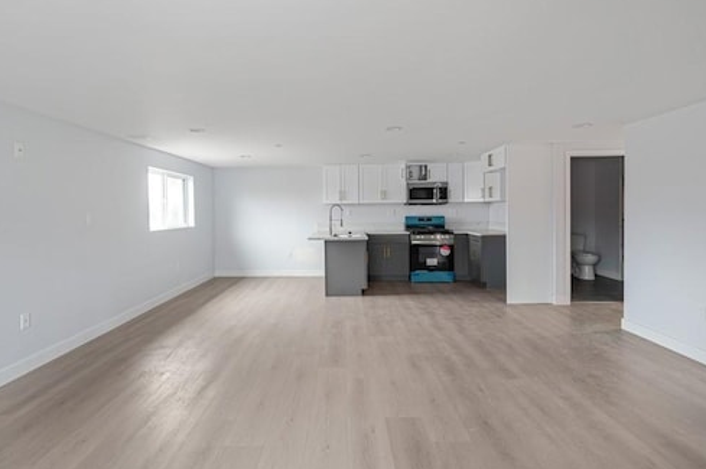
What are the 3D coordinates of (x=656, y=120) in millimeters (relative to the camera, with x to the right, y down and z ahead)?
(2988, -1136, 3982)

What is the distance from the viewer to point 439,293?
6.52 m

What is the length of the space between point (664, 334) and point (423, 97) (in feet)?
10.9

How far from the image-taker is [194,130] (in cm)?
423

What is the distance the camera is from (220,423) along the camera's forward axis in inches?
101

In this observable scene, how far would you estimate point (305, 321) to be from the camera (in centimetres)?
493

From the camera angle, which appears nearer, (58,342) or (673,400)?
(673,400)

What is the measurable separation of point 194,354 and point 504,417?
2.72m

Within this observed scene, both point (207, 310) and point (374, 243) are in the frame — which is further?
point (374, 243)

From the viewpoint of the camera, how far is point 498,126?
14.2 ft

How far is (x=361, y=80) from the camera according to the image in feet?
8.76

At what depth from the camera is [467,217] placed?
8.03m

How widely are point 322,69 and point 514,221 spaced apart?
4119 millimetres

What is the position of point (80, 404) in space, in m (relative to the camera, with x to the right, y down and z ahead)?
(-1.91, 1.19, 2.78)

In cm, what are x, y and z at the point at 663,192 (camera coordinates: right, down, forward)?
(301, -42, 396)

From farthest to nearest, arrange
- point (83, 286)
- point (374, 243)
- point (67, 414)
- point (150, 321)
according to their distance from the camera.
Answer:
point (374, 243) → point (150, 321) → point (83, 286) → point (67, 414)

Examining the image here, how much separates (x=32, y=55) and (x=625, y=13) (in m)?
3.09

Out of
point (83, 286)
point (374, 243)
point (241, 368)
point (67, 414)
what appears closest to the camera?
point (67, 414)

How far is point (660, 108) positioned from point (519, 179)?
6.72ft

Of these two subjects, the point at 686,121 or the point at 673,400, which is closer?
the point at 673,400

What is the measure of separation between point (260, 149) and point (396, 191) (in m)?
3.07

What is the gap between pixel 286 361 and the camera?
142 inches

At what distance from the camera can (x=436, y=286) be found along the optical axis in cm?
712
